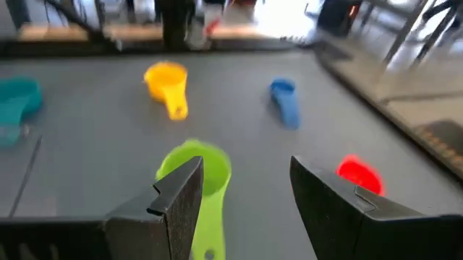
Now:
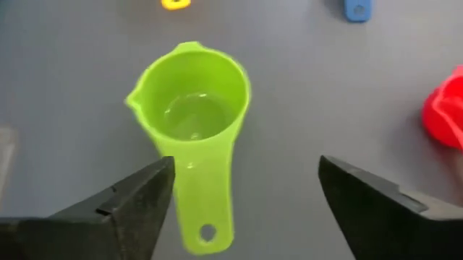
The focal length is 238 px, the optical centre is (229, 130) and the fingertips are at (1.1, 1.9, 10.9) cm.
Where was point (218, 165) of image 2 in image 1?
[216, 211]
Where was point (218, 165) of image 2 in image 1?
[216, 212]
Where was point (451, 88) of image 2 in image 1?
[343, 169]
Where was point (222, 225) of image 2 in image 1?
[218, 250]
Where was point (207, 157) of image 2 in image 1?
[208, 207]
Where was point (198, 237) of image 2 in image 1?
[204, 258]
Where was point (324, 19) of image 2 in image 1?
[272, 126]
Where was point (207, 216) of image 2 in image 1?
[210, 241]
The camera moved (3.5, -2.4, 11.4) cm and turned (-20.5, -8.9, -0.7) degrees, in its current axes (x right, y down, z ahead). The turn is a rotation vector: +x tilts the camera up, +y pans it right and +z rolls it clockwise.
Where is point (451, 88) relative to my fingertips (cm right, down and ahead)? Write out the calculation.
In image 1: (343, 169)
Lens distortion: small
Corrected for the turn = (343, 169) rotated by (20.5, 8.9, 0.7) degrees = (393, 84)
Disparity in x = 393 − 451 = -58 px
Pixels from centre = 393 − 229 = 164 px
Depth = (focal length × move right − pixels from centre × move ahead) / disparity = (238 × 3.5 − 164 × 11.4) / (-58) = (833 − 1869.6) / (-58) = -1036.6 / (-58) = 17.9 cm
Right of the camera ≈ 16.9 cm
Down from the camera ≈ -3.2 cm
From the fingertips = (right, down, depth) − fingertips = (16.9, -3.2, 17.9) − (1.1, 1.9, 10.9) = (15.8, -5.1, 7.0) cm
Would closing now pinch that exact spot? no
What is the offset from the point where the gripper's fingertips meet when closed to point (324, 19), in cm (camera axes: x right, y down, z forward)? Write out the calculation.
In image 1: (272, 126)
Lens distortion: small, but the point shifts too little to triangulate reliably
Depth ≈ 27.6 cm
Right of the camera ≈ 11.1 cm
Down from the camera ≈ -13.1 cm
From the fingertips = (right, down, depth) − fingertips = (11.1, -13.1, 27.6) − (1.1, 1.9, 10.9) = (10.0, -15.0, 16.7) cm
Would closing now pinch that exact spot? no
